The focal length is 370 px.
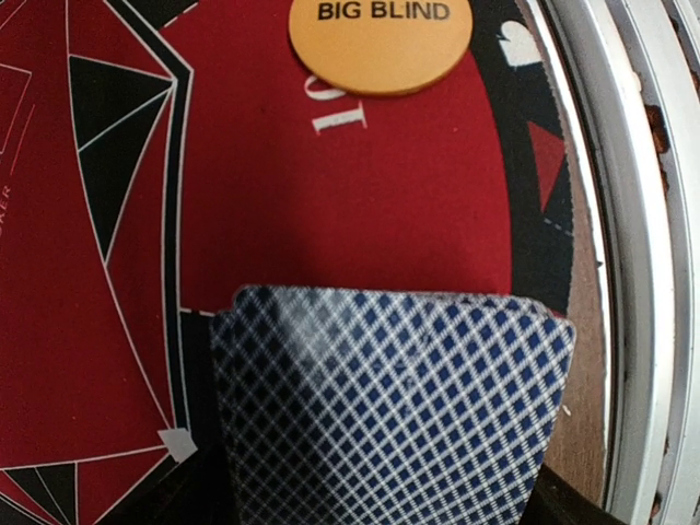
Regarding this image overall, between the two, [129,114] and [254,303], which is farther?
[129,114]

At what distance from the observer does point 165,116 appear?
0.089 meters

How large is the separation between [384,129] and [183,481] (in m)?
0.096

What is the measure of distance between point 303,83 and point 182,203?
46mm

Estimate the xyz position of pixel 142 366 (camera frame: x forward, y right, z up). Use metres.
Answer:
(0.097, -0.067, -0.029)

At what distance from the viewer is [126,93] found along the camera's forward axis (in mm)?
89

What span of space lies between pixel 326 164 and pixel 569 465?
0.379 ft

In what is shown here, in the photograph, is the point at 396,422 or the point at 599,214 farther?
the point at 599,214

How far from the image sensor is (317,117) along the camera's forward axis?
0.285 feet

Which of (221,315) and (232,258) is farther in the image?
(232,258)

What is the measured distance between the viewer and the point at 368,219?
8.9 centimetres

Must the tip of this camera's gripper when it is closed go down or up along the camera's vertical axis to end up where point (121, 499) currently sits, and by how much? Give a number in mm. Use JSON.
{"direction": "down", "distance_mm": 36}

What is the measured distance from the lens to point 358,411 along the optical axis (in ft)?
0.200

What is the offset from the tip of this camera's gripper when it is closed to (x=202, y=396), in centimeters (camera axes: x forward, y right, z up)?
(0.3, -4.7, 1.7)

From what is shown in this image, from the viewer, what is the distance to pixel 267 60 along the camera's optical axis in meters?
0.086

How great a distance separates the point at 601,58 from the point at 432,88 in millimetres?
57

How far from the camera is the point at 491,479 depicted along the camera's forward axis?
0.197 feet

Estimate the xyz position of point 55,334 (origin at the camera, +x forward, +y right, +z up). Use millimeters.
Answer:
(99, -109, -22)

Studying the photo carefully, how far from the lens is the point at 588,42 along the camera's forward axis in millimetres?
84

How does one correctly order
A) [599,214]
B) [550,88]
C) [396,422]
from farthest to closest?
[599,214] → [550,88] → [396,422]

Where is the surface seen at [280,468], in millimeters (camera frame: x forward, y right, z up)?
(65, -16, -39)

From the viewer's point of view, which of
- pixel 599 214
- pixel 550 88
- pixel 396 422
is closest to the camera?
pixel 396 422

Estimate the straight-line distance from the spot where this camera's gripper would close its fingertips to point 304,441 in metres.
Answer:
0.039

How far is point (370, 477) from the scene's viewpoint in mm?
62

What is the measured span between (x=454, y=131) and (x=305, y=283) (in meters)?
0.053

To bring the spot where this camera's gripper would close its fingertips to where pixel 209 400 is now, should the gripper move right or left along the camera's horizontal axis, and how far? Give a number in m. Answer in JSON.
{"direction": "left", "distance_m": 0.045}

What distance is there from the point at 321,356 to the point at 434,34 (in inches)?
3.20
